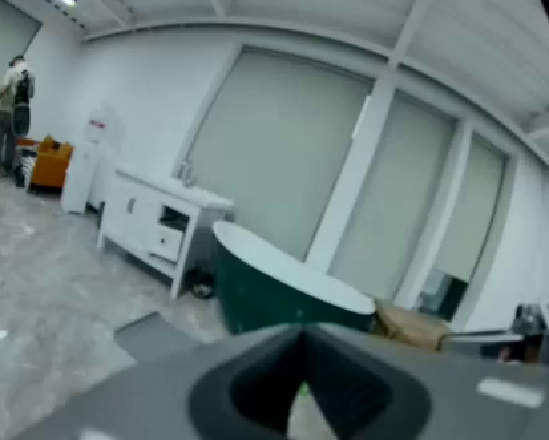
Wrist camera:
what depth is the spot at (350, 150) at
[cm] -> 163.1 cm.
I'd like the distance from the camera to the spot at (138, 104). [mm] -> 2042 mm.
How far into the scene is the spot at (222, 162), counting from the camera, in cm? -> 198.2 cm.
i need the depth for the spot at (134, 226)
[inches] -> 58.1 in.
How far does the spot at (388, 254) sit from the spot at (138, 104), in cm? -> 323.0 cm.
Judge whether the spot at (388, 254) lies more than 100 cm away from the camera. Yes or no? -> Yes.
